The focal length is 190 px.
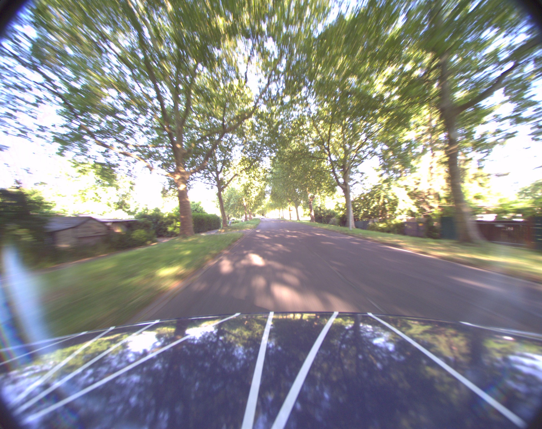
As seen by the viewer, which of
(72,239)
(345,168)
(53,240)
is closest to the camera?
(53,240)

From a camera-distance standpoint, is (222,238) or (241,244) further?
(222,238)

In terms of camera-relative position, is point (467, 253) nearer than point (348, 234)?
Yes

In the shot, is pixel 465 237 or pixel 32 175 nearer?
pixel 465 237

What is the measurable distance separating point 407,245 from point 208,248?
9221 mm

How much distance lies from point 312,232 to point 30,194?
1745 cm

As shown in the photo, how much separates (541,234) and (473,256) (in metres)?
8.66

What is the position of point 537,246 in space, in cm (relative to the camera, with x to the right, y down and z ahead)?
(1435, 161, 1029)

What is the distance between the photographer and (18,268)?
808 cm

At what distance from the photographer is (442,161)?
451 inches

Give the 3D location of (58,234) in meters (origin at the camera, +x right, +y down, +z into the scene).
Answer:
(-11.25, 0.92, 10.02)

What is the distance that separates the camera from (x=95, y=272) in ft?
17.9

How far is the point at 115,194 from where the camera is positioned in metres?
44.7

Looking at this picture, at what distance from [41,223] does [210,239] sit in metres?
7.73

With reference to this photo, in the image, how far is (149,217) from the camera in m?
21.4

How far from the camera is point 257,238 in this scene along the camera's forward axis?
570 inches

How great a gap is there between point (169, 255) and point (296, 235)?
964 cm

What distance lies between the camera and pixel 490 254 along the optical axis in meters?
6.47

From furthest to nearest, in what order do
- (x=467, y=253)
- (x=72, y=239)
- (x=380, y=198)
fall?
1. (x=380, y=198)
2. (x=72, y=239)
3. (x=467, y=253)

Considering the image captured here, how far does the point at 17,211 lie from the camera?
7.91m

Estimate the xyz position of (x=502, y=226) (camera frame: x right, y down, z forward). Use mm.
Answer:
(14402, 635, 11886)

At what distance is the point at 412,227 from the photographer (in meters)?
19.0

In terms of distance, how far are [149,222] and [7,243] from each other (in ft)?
31.6
